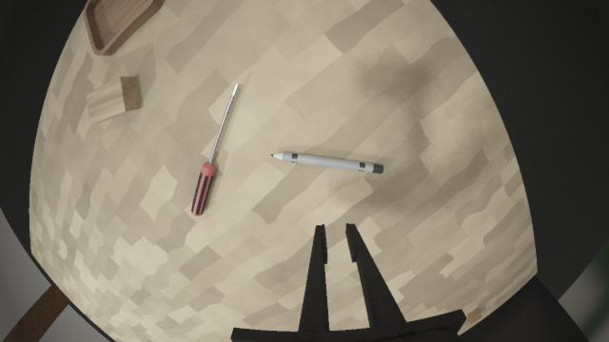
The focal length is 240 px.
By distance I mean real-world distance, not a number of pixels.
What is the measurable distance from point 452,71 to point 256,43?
0.172m

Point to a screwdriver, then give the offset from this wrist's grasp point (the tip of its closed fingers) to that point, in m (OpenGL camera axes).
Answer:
(208, 168), offset (-0.102, 0.039, -0.044)

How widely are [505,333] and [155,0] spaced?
2.395 ft

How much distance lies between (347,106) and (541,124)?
1.737m

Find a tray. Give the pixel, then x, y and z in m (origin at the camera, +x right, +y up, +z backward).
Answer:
(113, 20), at (-0.198, 0.157, -0.151)

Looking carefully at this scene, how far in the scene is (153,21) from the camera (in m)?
0.159

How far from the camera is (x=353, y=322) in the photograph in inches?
10.79

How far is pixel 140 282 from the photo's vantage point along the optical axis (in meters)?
0.268

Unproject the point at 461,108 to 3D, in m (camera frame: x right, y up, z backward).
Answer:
(0.146, 0.058, -0.180)

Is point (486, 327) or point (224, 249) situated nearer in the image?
point (224, 249)

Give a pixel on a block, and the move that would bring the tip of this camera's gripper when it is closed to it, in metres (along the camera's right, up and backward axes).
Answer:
(112, 99), offset (-0.198, 0.104, -0.012)

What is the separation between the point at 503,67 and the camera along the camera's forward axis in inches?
34.93

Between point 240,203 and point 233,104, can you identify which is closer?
point 233,104

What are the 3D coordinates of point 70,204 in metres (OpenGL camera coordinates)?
(-0.354, -0.051, -0.230)

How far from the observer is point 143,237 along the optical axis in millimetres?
237

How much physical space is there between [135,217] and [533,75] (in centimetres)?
185.1

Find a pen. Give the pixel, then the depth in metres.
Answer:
(329, 162), 0.193 metres

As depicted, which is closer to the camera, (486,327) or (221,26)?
(221,26)

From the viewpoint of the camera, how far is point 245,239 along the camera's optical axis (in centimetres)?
22.9

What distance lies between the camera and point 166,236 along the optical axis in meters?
0.233

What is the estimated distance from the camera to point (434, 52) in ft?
0.544
